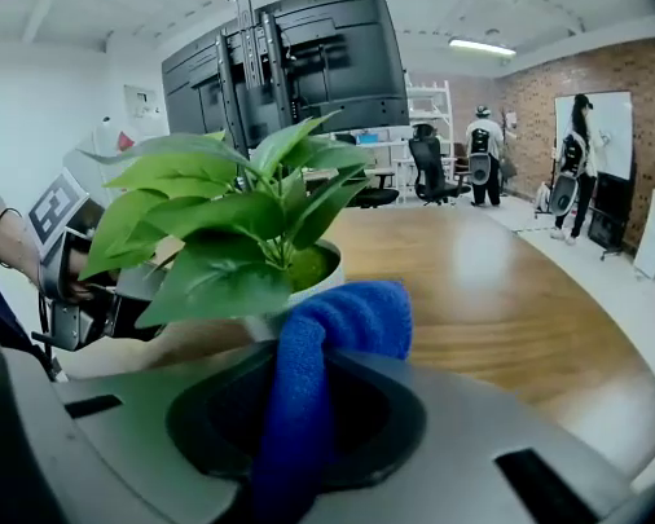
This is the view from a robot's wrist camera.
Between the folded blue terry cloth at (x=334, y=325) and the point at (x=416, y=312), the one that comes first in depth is the folded blue terry cloth at (x=334, y=325).
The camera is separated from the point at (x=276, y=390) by 8.3 cm.
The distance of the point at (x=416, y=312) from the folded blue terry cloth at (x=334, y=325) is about 12.7 cm.
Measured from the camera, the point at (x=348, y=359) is 8.6 cm away.
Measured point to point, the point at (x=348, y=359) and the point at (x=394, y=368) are 2.0 cm apart.
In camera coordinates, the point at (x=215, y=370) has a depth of 6.6 cm.
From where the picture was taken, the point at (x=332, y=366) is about 8.8 cm away.
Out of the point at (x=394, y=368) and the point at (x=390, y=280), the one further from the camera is the point at (x=390, y=280).
